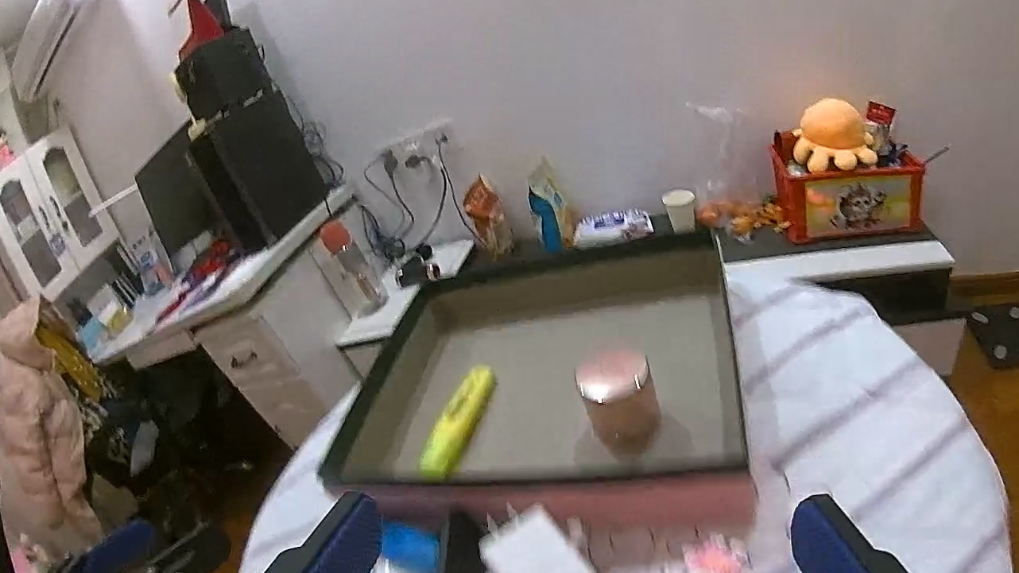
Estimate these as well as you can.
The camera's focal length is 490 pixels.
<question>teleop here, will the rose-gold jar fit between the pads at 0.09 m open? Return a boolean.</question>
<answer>True</answer>
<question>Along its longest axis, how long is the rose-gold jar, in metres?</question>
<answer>0.064 m.</answer>
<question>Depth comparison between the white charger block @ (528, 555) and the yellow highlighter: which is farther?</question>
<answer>The yellow highlighter.</answer>
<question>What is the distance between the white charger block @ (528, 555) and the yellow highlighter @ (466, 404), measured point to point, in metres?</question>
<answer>0.173 m.</answer>
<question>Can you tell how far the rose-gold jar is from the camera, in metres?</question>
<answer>0.288 m.</answer>
